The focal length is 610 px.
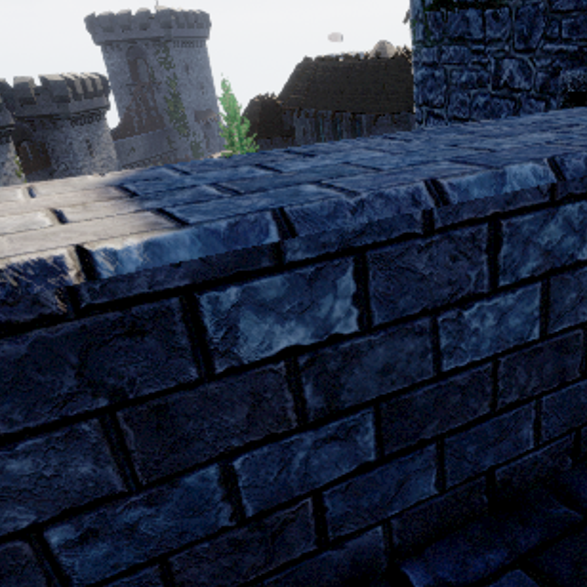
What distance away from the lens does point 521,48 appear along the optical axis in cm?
827

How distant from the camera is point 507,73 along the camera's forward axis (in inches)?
338

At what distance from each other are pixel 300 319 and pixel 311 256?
0.13m

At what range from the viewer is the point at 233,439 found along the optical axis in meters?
1.33

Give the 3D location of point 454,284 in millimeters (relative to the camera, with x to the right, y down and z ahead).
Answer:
(396, -19, 1467)

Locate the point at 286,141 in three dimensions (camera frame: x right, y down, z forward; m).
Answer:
(-0.04, -14.41, 65.11)

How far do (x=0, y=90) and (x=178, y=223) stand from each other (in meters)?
58.3

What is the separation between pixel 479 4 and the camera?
8.86 m

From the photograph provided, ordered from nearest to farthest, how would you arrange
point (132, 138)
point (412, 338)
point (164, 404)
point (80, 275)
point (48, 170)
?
point (80, 275), point (164, 404), point (412, 338), point (48, 170), point (132, 138)

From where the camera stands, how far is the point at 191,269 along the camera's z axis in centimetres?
121

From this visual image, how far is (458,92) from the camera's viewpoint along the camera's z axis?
31.6 feet

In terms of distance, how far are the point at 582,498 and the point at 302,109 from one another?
54.2m

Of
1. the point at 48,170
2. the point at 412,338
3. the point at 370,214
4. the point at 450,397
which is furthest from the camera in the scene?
the point at 48,170

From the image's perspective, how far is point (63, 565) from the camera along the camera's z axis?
1241 millimetres

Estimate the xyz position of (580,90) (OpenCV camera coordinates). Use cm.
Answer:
(340, -237, 720)

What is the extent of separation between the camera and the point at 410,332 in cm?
145

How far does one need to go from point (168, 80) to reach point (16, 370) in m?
93.0

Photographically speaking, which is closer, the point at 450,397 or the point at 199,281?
the point at 199,281

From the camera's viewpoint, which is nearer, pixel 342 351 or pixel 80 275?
pixel 80 275

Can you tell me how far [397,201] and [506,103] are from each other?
8.22 metres

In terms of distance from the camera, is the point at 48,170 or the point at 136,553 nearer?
the point at 136,553

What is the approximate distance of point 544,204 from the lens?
4.99ft

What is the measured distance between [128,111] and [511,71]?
83.2 m
